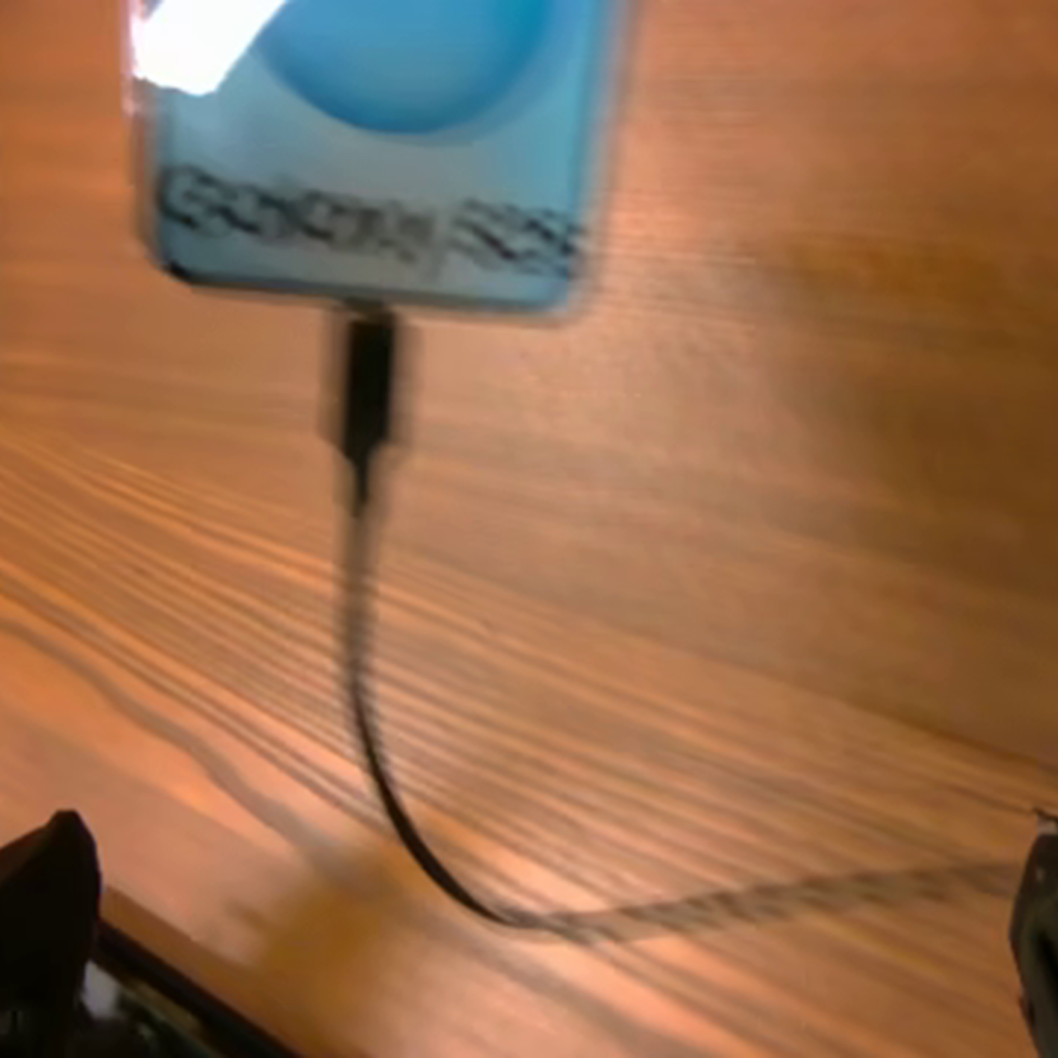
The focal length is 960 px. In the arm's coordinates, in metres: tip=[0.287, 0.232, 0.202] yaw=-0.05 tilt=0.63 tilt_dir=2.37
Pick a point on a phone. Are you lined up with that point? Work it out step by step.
Phone: at (374, 130)
Going straight down, the gripper lands at: (907, 631)
Offset right in the picture ≈ -0.050 m
Offset up in the picture ≈ 0.093 m
Picture right, in the arm's axes = (cos(yaw), sin(yaw)) = (cos(-0.05), sin(-0.05)) = (0.999, -0.050)
Picture up, in the arm's axes = (-sin(yaw), cos(yaw)) = (0.050, 0.999)
Move = offset right * picture right + offset up * picture up = -0.050 * (0.999, -0.050) + 0.093 * (0.050, 0.999) = (-0.045, 0.095) m
Goal = tip + move = (0.287, 0.232) + (-0.045, 0.095) = (0.242, 0.327) m
Length of the move = sqrt((-0.045)^2 + 0.095^2) = 0.105 m
Lined up (within 0.02 m)? 0.105 >= 0.02, so no
